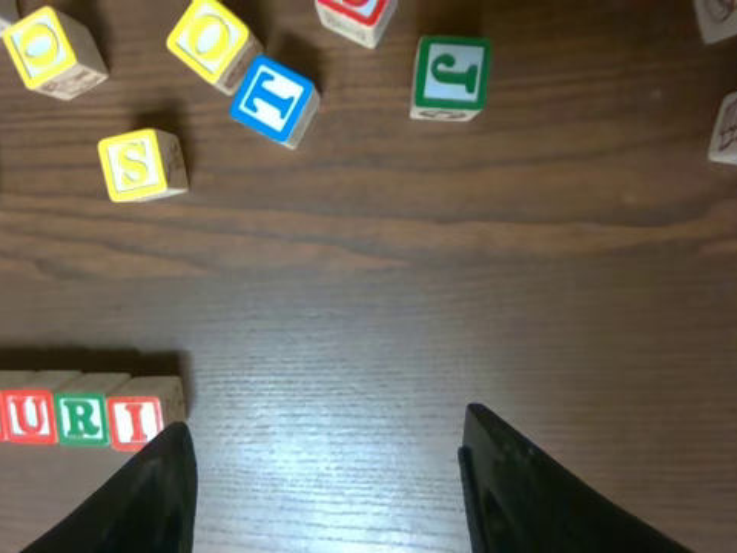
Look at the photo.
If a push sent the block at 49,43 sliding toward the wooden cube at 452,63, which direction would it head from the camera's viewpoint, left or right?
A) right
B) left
A
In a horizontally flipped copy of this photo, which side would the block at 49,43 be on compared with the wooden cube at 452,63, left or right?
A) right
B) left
A
